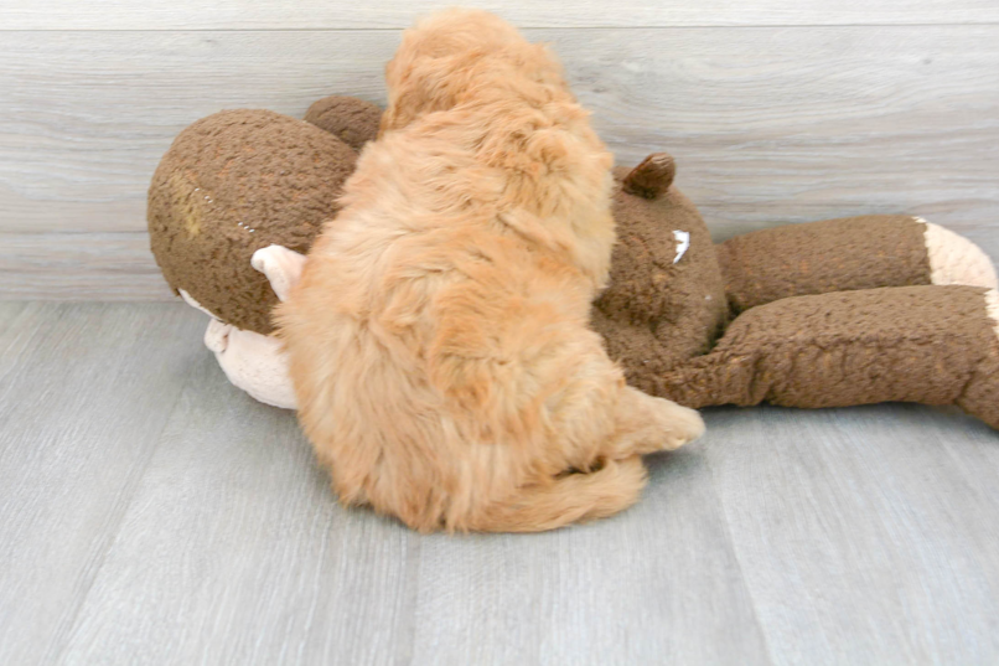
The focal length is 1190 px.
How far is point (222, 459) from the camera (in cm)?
72.0
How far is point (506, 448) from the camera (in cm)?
62.5
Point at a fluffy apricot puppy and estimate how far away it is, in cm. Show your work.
Position in the image: (474, 301)
Endpoints: (459, 11), (485, 528)
Span in pixels = √((485 − 459)² + (528 − 11)²) = 518 px
True span ≈ 28.0 cm
Depth = focal length × true span / span in pixels = 1190 × 28.0 / 518 = 64.3 cm
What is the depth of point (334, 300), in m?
0.636
